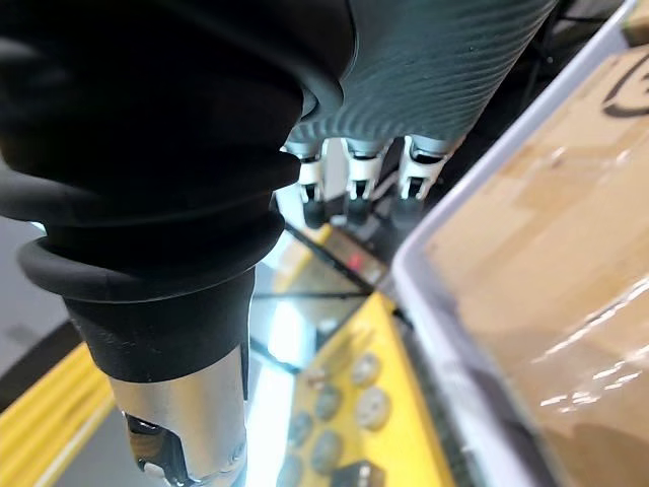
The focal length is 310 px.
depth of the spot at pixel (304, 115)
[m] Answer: 0.078
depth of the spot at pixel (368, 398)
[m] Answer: 0.652
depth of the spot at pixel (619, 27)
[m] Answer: 0.321
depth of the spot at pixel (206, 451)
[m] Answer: 0.081
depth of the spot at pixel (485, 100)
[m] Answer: 0.092
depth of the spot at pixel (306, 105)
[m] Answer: 0.071
